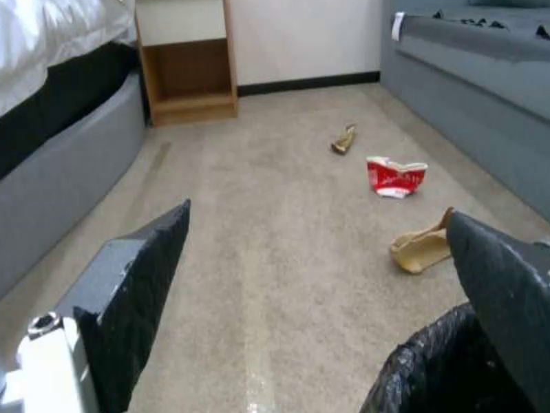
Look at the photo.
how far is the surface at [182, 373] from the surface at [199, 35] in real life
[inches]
Best guess: 48.6 inches.
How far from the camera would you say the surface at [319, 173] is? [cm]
I'd estimate 111.1 centimetres.
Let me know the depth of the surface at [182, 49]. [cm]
The camera is 177.9 centimetres from the surface at [182, 49].
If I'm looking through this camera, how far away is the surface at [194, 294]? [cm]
The depth is 71.7 centimetres.
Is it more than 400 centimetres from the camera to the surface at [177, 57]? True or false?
false
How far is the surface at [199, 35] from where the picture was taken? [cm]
The camera is 151.8 centimetres from the surface at [199, 35].
